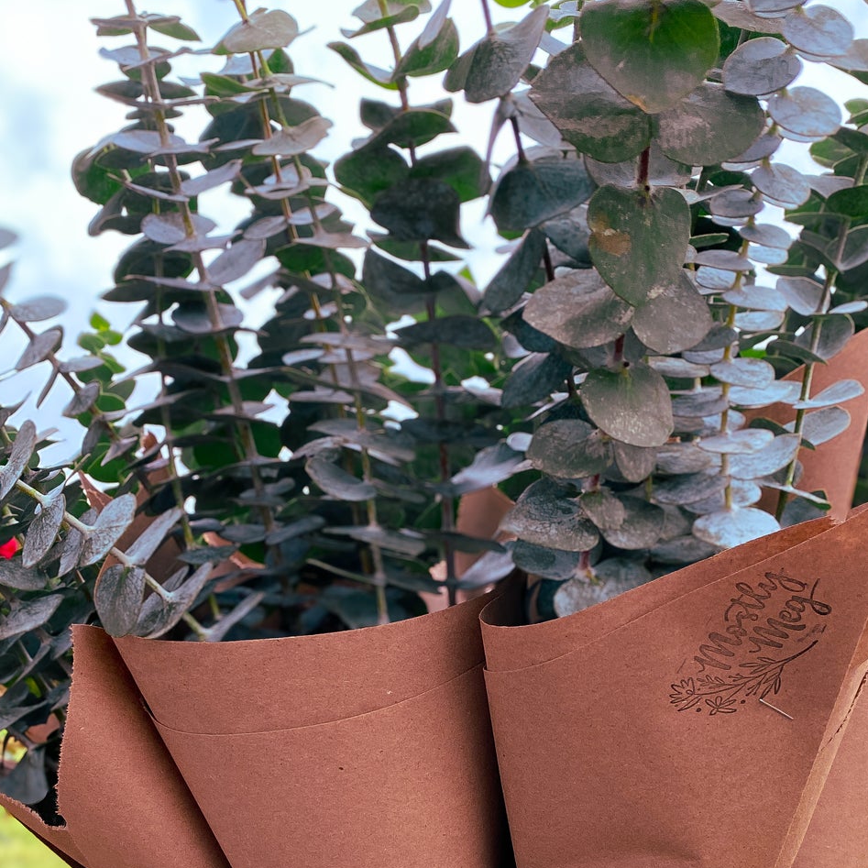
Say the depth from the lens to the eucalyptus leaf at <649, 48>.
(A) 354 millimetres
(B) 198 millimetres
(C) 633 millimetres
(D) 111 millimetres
(C) 633 millimetres
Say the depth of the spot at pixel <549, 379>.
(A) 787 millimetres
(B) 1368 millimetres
(A) 787 millimetres
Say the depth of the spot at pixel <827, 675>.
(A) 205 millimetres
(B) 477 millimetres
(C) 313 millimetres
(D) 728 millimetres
(D) 728 millimetres
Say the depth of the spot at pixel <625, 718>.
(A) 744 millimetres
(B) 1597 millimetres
(A) 744 millimetres
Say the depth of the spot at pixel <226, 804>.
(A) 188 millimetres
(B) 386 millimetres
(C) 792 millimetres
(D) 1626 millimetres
(C) 792 millimetres
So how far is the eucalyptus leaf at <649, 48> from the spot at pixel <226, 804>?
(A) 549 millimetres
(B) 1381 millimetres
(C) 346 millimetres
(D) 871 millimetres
(C) 346 millimetres
